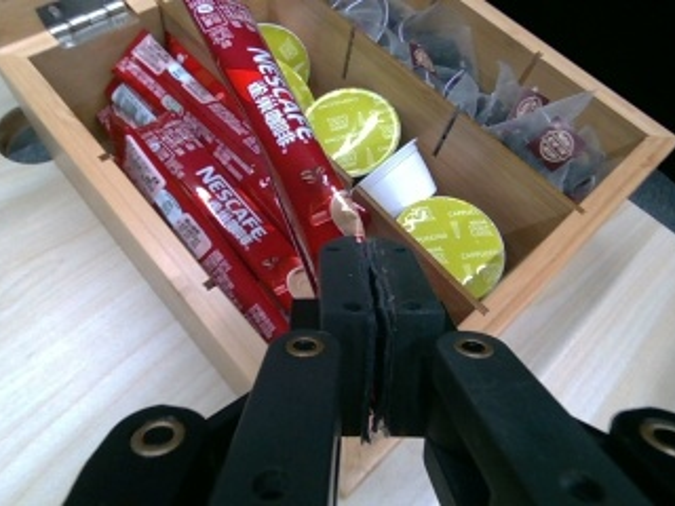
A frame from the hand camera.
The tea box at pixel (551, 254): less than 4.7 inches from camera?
No.
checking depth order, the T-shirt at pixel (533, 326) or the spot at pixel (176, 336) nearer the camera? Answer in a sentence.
I can't see the T-shirt here.
